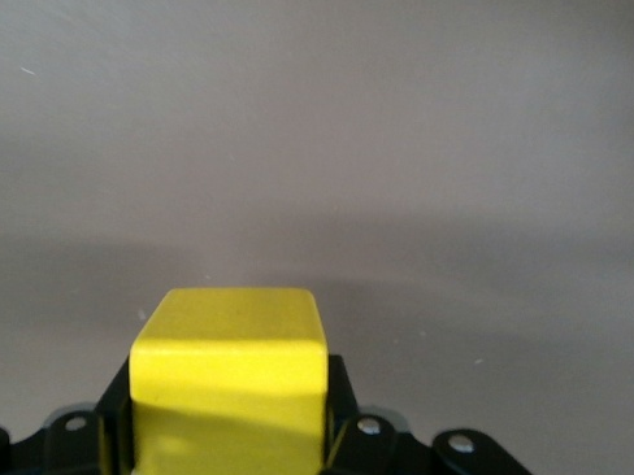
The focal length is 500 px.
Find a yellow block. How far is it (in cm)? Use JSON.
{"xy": [231, 384], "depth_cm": 12.5}
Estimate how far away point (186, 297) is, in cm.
16.2
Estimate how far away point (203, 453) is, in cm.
12.7
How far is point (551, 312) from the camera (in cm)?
27.9
